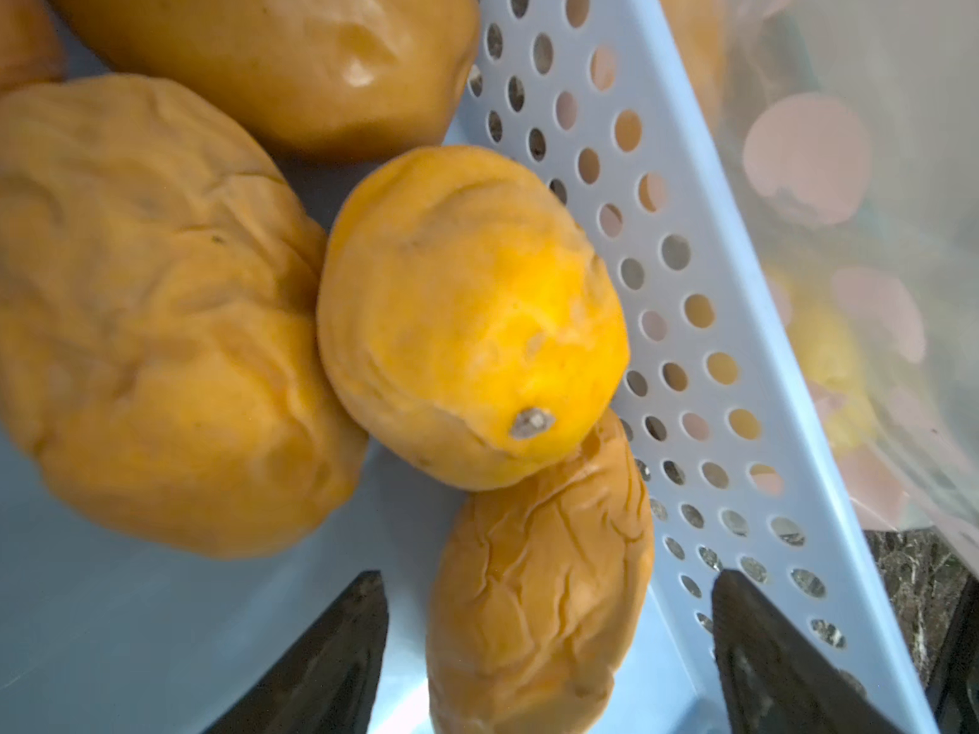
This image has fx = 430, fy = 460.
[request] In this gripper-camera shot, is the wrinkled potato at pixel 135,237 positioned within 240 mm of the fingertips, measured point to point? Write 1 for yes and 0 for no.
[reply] 1
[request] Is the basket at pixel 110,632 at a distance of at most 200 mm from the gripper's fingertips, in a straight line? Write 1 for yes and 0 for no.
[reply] 1
